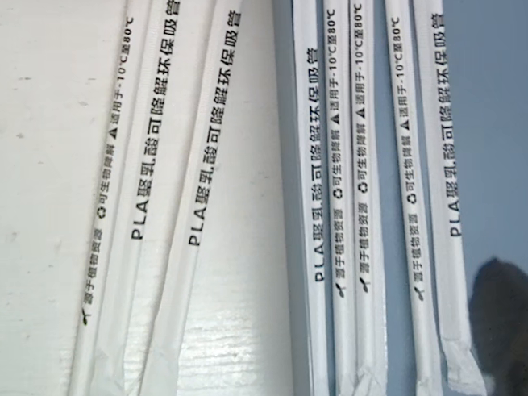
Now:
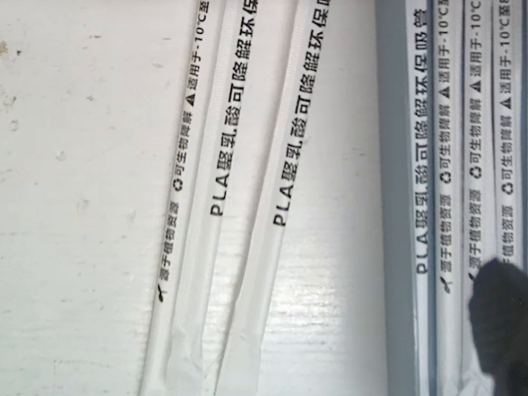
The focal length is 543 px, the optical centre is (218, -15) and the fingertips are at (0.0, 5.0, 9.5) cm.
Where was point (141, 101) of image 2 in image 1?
[67, 136]
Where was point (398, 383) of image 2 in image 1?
[300, 385]
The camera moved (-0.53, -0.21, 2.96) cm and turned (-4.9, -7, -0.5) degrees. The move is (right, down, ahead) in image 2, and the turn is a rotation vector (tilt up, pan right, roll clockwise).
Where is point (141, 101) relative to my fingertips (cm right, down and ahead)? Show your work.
Same point in image 1: (67, 136)
Lens distortion: small, but non-square pixels can throw off triangulation
Depth ~ 19.8 cm
Right of the camera ~ -2.8 cm
Down from the camera ~ 4.0 cm
From the fingertips = (right, down, depth) - fingertips = (-2.8, 4.0, 19.8) - (0.0, 5.0, 9.5) = (-2.8, -1.0, 10.3) cm
Between the fingers? no
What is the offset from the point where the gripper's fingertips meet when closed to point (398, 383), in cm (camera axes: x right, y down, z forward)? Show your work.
Same point in image 1: (300, 385)
Lens distortion: small
Corrected for the turn = (300, 385) rotated by (4.9, 7, 0.5) degrees = (360, 327)
Parallax in y = 327 - 383 = -56 px
Pixels from centre = 327 - (-15) = 342 px
Depth = (focal length * move down - pixels from centre * move ahead) / parallax = (543 * (-0.21) - 342 * 2.96) / (-56) = (-114.03 - 1012.32) / (-56) = -1126.35 / (-56) = 20.1 cm
Right of the camera ~ 6.7 cm
Down from the camera ~ 13.9 cm
From the fingertips = (right, down, depth) - fingertips = (6.7, 13.9, 20.1) - (0.0, 5.0, 9.5) = (6.7, 8.9, 10.6) cm
Between the fingers? no
